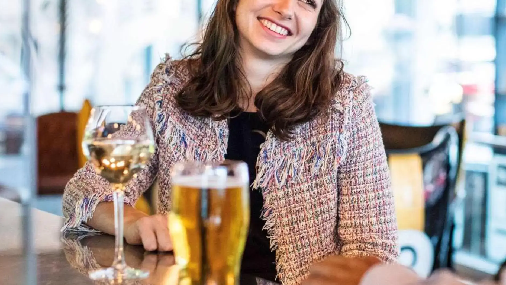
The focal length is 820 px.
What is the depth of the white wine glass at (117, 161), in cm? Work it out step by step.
Edge pixels: (118, 105), (118, 281)
Real size ≈ 24.4 cm
Size in the image = 281 - 105 = 176 px
Distance = focal length * real size / size in the image = 820 * 24.4 / 176 = 113.7 cm
